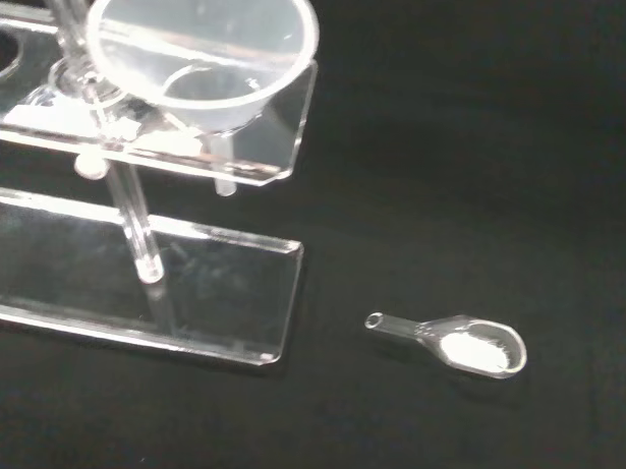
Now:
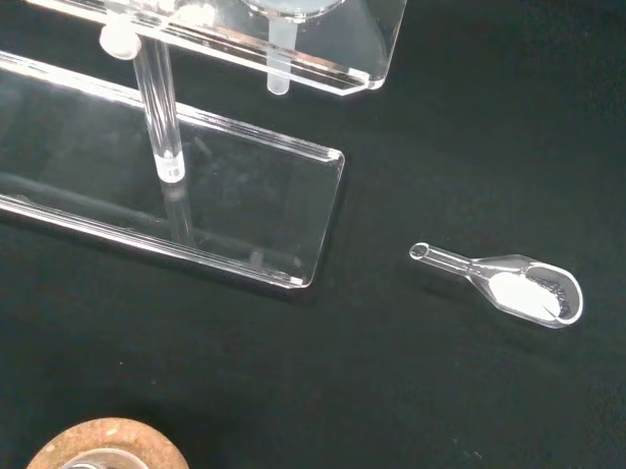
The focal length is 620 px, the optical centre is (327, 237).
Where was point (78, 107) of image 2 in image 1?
[71, 228]
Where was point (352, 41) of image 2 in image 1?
[269, 146]
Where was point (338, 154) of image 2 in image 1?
[298, 244]
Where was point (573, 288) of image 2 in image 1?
[514, 340]
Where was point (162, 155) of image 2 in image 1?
[141, 258]
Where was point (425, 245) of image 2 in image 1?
[379, 315]
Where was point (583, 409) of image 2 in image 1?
[538, 450]
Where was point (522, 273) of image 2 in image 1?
[465, 330]
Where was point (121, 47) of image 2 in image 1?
[93, 169]
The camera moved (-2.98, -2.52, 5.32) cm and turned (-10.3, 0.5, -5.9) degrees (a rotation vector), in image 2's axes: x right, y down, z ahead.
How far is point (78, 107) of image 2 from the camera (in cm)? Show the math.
In image 1: (71, 228)
Lens distortion: small
Corrected for the turn = (71, 228) rotated by (10.3, -0.5, 5.9) degrees = (67, 87)
Shift in y = 87 − 107 = -20 px
Pixels from centre = 87 − 237 = -150 px
Depth = (focal length × move down − pixels from centre × move ahead) / shift = (620 × (-2.52) − (-150) × 5.32) / (-20) = (-1562.4 − (-798)) / (-20) = -764.4 / (-20) = 38.2 cm
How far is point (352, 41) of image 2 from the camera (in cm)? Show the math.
In image 1: (269, 146)
Lens distortion: small
Corrected for the turn = (269, 146) rotated by (10.3, -0.5, 5.9) degrees = (277, 22)
Shift in x = 277 − 352 = -75 px
Pixels from centre = 277 − 327 = -50 px
Depth = (focal length × move right − pixels from centre × move ahead) / shift = (620 × (-2.98) − (-50) × 5.32) / (-75) = (-1847.6 − (-266)) / (-75) = -1581.6 / (-75) = 21.1 cm
